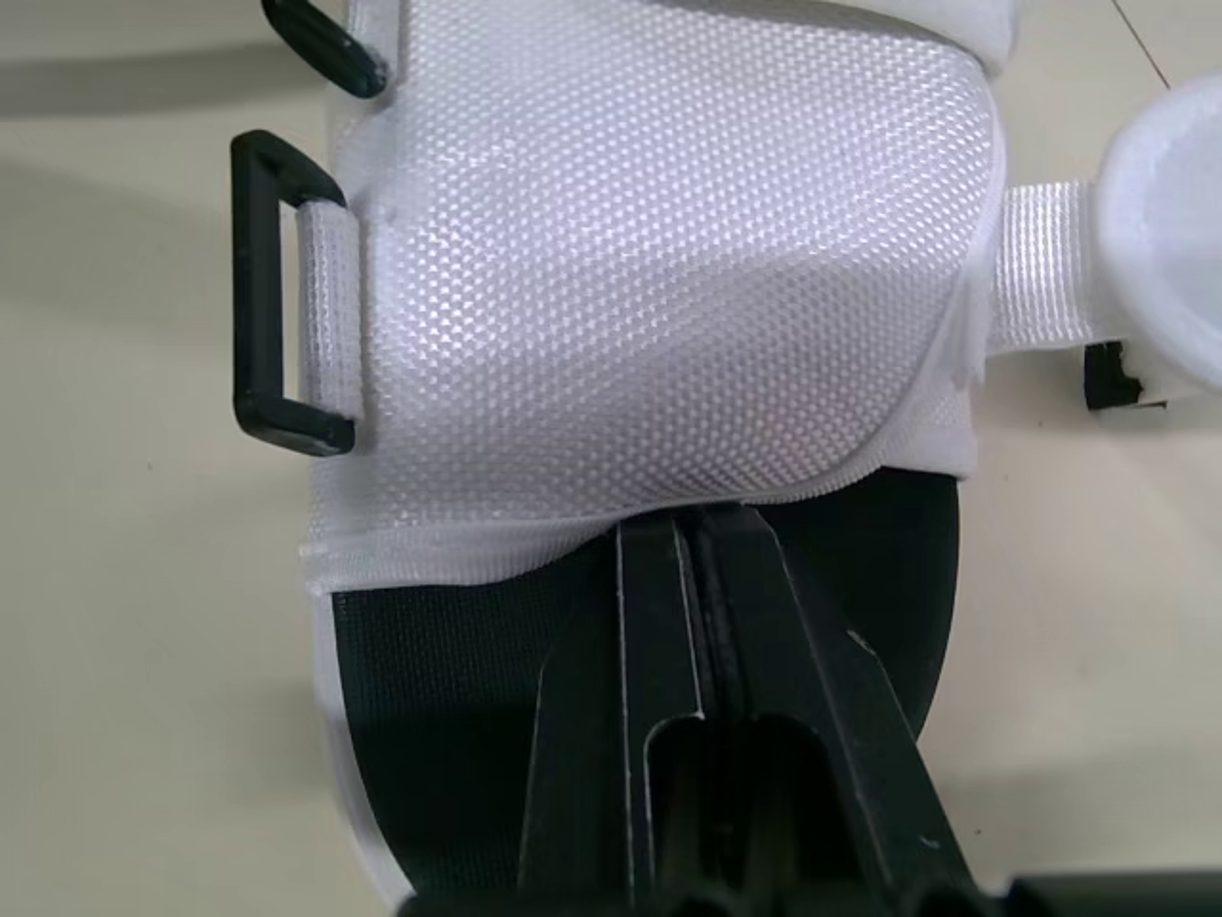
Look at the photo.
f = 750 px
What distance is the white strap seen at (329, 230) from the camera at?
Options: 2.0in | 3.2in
3.2in
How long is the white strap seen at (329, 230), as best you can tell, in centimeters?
2.3cm
